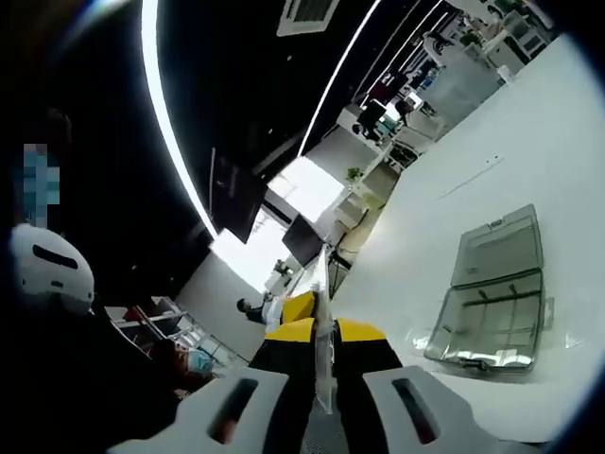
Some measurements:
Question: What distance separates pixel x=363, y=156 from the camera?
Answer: Depth: 5647 millimetres.

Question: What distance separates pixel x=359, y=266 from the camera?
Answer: Depth: 833 millimetres.

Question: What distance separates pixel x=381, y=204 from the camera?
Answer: Depth: 3973 millimetres.

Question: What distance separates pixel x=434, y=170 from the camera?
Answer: Depth: 748 millimetres.

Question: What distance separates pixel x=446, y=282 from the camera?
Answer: Depth: 327 millimetres.

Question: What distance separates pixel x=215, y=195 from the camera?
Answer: Depth: 1045 millimetres.

